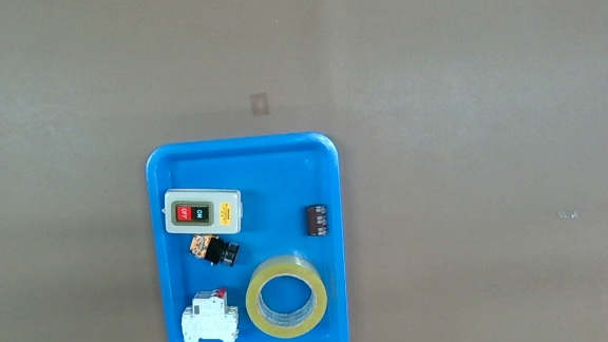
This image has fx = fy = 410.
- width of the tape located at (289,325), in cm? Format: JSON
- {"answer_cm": 11}
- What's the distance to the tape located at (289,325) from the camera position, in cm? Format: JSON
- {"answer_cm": 58}
